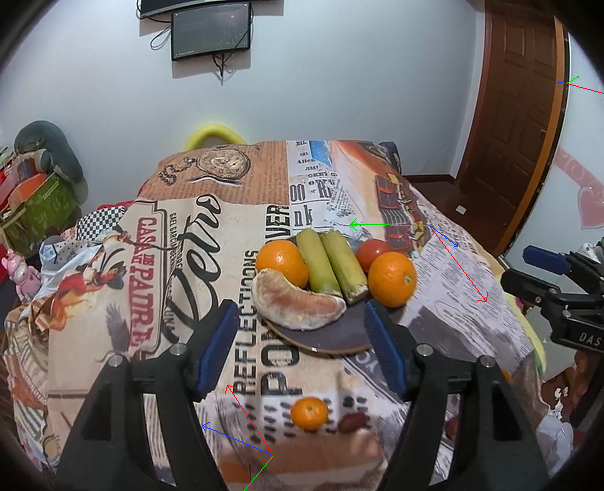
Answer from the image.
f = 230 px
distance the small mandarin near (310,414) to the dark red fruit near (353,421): 4.2 centimetres.
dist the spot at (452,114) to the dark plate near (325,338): 213.0 centimetres.
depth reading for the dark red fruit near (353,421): 16.0 centimetres.
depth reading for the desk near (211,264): 31.3 centimetres.
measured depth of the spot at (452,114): 145.7 centimetres.
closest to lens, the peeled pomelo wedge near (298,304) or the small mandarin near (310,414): The small mandarin.
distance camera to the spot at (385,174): 53.2 centimetres.
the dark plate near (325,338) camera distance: 23.2 centimetres.
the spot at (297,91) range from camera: 109.5 centimetres.
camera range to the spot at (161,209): 38.2 centimetres.
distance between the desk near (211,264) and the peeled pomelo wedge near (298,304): 15.1 centimetres.
